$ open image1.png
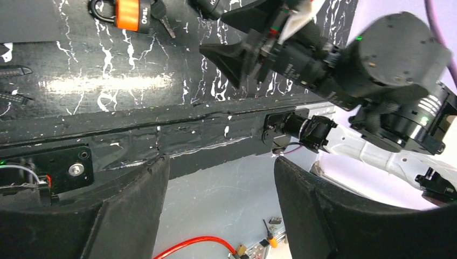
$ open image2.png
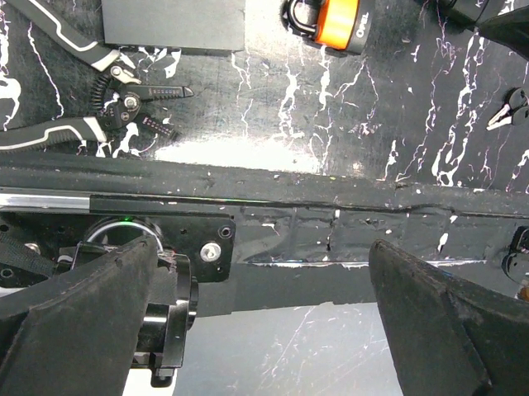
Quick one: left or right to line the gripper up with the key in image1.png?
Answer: left
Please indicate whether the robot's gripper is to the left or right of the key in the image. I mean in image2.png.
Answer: left
